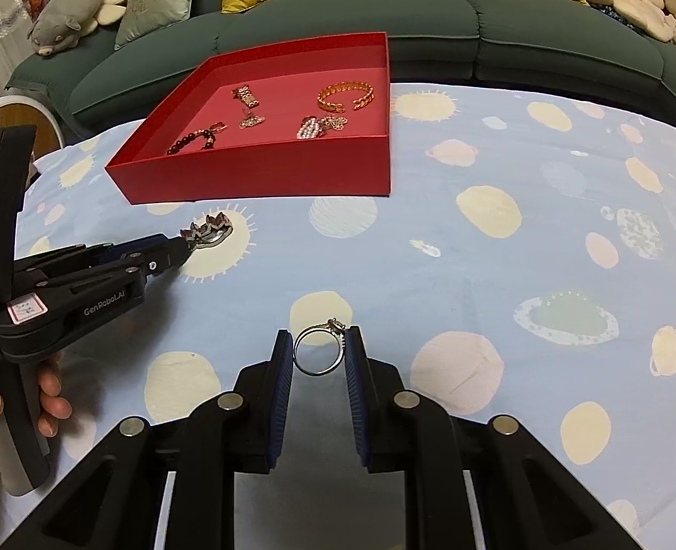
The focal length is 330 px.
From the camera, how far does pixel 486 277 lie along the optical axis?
0.177 meters

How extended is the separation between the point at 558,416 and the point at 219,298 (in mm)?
205

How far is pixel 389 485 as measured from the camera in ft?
0.416

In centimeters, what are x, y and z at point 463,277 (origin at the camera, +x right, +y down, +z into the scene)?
(7.2, 0.2, 18.0)

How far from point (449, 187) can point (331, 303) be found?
0.119 meters

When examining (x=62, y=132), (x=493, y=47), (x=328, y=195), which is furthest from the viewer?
(x=62, y=132)

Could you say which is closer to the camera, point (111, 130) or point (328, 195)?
point (328, 195)

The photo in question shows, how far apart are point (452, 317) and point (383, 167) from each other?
101 mm

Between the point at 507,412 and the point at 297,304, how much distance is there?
128mm

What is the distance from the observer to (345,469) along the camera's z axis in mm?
134

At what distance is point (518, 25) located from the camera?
552 mm

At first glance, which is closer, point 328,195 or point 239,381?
point 239,381

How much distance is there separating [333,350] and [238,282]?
0.076 metres

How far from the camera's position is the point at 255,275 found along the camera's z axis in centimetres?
20.1

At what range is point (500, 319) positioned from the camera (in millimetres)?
163

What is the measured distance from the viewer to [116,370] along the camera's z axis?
0.570 ft

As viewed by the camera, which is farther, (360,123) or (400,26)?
(400,26)

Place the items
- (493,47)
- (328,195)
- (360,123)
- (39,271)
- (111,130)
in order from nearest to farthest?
(39,271) → (328,195) → (360,123) → (111,130) → (493,47)

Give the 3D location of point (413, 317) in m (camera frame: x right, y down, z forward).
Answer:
(0.040, 0.023, 0.172)

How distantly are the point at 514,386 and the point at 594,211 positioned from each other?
153 millimetres

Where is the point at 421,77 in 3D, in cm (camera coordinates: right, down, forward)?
(24.2, -54.5, 78.2)

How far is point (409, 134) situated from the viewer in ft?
0.843

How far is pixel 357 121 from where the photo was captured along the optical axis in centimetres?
27.8
